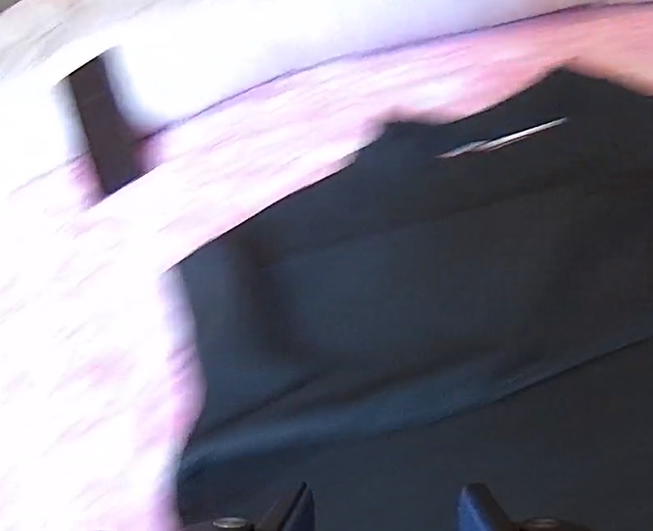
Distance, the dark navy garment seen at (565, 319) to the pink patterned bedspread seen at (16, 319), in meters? About 0.445 m, straight-line.
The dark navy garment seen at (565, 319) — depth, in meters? 0.295 m from the camera.
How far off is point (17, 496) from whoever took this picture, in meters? The depth is 0.353 m.
